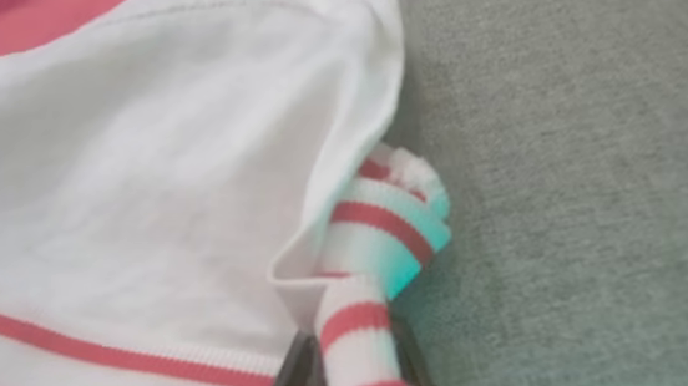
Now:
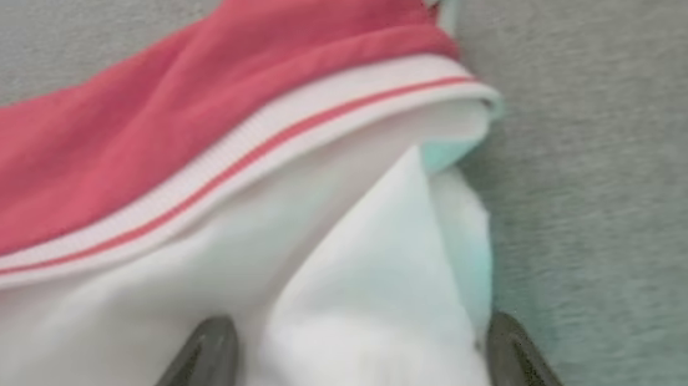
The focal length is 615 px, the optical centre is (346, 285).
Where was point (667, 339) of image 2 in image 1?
[504, 200]
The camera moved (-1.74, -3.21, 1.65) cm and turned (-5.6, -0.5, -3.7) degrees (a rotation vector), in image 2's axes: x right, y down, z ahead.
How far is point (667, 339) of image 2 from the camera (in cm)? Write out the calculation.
Same point in image 1: (504, 200)
Lens distortion: small
Without the rotation = (504, 200) rotated by (5.6, 0.5, 3.7) degrees = (520, 148)
Shift in y = 148 - 339 = -191 px
Pixels from centre = 148 - 285 = -137 px
Depth = (focal length · move down - pixels from centre · move ahead) / shift = (615 · (-3.21) - (-137) · 1.65) / (-191) = (-1974.15 - (-226.05)) / (-191) = -1748.1 / (-191) = 9.2 cm
